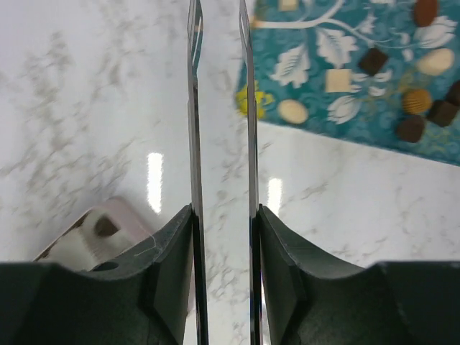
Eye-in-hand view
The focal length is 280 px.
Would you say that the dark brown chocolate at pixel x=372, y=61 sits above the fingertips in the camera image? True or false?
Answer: True.
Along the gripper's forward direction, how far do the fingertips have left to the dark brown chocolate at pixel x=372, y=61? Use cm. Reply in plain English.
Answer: Looking down the gripper's axis, the fingertips are behind the dark brown chocolate at pixel x=372, y=61 by 24.1 cm.
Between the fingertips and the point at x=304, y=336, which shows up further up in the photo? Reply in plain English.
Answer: The fingertips are further up in the photo.
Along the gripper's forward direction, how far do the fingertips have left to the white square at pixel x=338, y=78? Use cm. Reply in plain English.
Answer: Looking down the gripper's axis, the fingertips are behind the white square at pixel x=338, y=78 by 22.8 cm.
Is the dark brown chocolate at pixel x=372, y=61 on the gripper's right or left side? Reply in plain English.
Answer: To center on the dark brown chocolate at pixel x=372, y=61, the arm must translate right.
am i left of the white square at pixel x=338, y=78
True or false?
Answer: True
